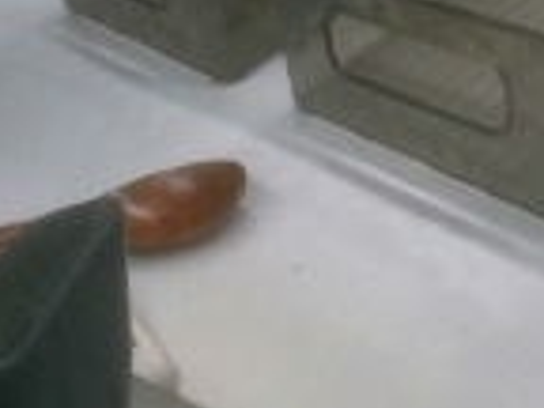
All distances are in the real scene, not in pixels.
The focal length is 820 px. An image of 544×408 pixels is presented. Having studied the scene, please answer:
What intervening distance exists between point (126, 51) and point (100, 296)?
1.206 feet

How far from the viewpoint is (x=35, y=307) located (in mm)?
72

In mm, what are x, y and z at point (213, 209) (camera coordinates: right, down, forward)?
(-22, 2, 307)

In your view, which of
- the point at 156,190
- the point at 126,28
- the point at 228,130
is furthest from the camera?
the point at 126,28

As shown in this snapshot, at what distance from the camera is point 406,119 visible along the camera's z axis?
0.317 meters

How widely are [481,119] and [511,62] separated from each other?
83mm

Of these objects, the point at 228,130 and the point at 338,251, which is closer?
the point at 338,251

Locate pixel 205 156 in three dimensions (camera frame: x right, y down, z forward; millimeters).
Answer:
(-28, -20, 358)

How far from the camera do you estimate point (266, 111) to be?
375 mm

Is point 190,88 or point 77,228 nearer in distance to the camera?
point 77,228

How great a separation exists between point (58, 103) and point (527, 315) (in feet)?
0.831

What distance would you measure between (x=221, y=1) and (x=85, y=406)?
31.0 cm

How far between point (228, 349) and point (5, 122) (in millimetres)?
194

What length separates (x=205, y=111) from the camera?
0.384 m

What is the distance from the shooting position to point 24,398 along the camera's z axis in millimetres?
66

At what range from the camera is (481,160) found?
0.980 ft

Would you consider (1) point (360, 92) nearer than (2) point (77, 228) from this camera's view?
No

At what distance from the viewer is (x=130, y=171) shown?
1.180 feet

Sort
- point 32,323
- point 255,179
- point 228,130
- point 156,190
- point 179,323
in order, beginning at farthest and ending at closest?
point 228,130 > point 255,179 > point 156,190 > point 179,323 > point 32,323

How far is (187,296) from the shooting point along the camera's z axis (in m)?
0.298

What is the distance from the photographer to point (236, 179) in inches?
12.31

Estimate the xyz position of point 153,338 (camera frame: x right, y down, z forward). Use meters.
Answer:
(-0.040, 0.046, 0.283)

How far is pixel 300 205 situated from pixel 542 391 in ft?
0.392
